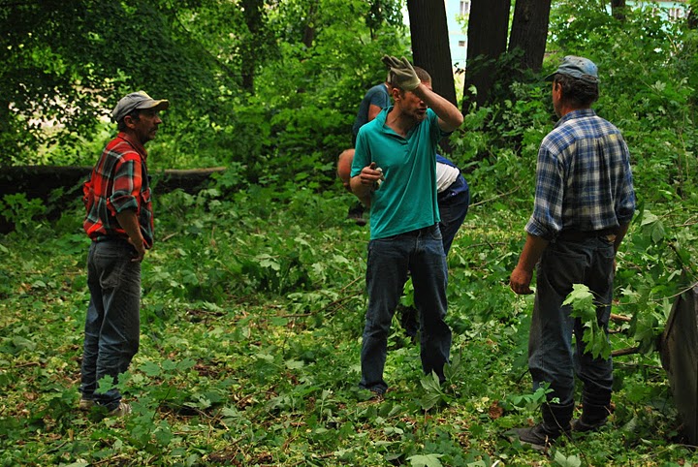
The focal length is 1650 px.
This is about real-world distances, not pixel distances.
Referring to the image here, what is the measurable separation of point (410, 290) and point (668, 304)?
13.1 ft

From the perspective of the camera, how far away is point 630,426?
27.9 ft

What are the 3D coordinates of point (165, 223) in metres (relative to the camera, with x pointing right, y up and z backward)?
(-2.45, 0.14, -22.05)

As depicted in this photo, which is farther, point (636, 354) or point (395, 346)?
point (395, 346)

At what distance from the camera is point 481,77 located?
24.9 meters

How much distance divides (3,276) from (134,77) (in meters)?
5.03

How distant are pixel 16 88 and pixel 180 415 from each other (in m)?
12.1

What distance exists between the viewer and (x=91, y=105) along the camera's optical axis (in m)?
22.7

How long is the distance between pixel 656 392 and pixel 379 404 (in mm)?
1638

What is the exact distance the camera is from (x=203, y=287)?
15859 millimetres

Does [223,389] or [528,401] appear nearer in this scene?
[528,401]

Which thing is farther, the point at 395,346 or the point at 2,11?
the point at 2,11

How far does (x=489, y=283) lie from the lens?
42.7 ft

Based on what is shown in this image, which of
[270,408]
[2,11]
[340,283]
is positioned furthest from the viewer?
[2,11]

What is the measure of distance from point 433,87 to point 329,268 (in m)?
7.15

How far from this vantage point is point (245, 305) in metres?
15.5

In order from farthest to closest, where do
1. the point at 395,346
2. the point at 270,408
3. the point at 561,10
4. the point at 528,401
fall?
the point at 561,10 > the point at 395,346 > the point at 270,408 > the point at 528,401

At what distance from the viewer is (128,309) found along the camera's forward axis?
9.95m

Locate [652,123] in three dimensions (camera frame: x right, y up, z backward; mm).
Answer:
(3556, 1287, -19359)

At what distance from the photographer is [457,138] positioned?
696 inches

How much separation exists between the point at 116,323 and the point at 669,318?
130 inches

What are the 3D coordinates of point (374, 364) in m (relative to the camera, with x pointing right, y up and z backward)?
(0.16, -0.80, -10.03)

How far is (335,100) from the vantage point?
29.0 meters
